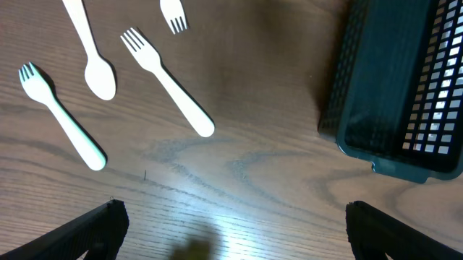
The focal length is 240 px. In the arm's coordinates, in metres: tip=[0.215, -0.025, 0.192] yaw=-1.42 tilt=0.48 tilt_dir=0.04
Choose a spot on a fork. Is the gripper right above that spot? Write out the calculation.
Fork: pixel (145, 54)
Spot straight below the gripper: (223, 159)
Gap right in the picture ≈ -0.099 m
Gap up in the picture ≈ 0.130 m
Picture right, in the arm's axes = (cos(yaw), sin(yaw)) = (cos(-1.42), sin(-1.42)) = (0.150, -0.989)
Picture up, in the arm's axes = (-sin(yaw), cos(yaw)) = (0.989, 0.150)
Move = gap right × picture right + gap up × picture up = -0.099 × (0.150, -0.989) + 0.130 × (0.989, 0.150) = (0.114, 0.117) m
Goal = tip + move = (0.215, -0.025) + (0.114, 0.117) = (0.329, 0.092) m
Distance to move = √(0.114² + 0.117²) = 0.163 m
Lined up (within 0.02 m)? 0.163 ≥ 0.02, so no
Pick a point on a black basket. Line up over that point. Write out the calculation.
Black basket: pixel (391, 120)
Spot straight below the gripper: (223, 159)
Gap right in the picture ≈ 0.217 m
Gap up in the picture ≈ 0.054 m
Picture right, in the arm's axes = (cos(yaw), sin(yaw)) = (cos(-1.42), sin(-1.42)) = (0.150, -0.989)
Picture up, in the arm's axes = (-sin(yaw), cos(yaw)) = (0.989, 0.150)
Move = gap right × picture right + gap up × picture up = 0.217 × (0.150, -0.989) + 0.054 × (0.989, 0.150) = (0.086, -0.207) m
Goal = tip + move = (0.215, -0.025) + (0.086, -0.207) = (0.301, -0.232) m
Distance to move = √(0.086² + (-0.207)²) = 0.224 m
Lined up before moving (within 0.02 m)? 0.224 ≥ 0.02, so no
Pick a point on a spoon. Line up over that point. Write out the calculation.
Spoon: pixel (100, 79)
Spot straight below the gripper: (223, 159)
Gap right in the picture ≈ -0.155 m
Gap up in the picture ≈ 0.097 m
Picture right, in the arm's axes = (cos(yaw), sin(yaw)) = (cos(-1.42), sin(-1.42)) = (0.150, -0.989)
Picture up, in the arm's axes = (-sin(yaw), cos(yaw)) = (0.989, 0.150)
Move = gap right × picture right + gap up × picture up = -0.155 × (0.150, -0.989) + 0.097 × (0.989, 0.150) = (0.073, 0.168) m
Goal = tip + move = (0.215, -0.025) + (0.073, 0.168) = (0.288, 0.143) m
Distance to move = √(0.073² + 0.168²) = 0.183 m
Lined up before moving (within 0.02 m)? 0.183 ≥ 0.02, so no
